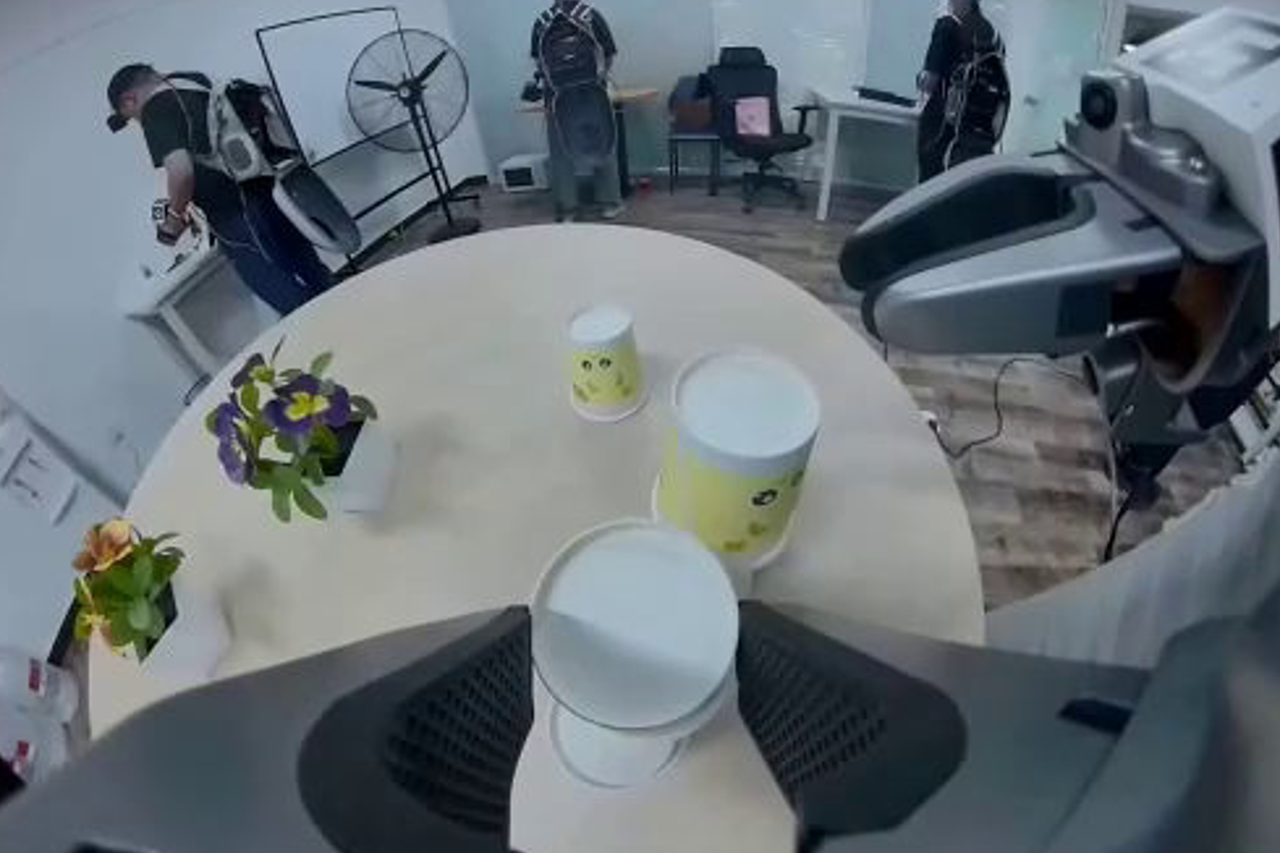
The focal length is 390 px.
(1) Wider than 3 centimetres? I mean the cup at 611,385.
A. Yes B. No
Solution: A.
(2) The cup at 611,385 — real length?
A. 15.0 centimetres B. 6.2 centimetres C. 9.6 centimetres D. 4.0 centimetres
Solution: C.
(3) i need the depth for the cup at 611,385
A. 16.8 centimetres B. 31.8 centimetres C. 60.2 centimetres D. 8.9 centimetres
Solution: B.
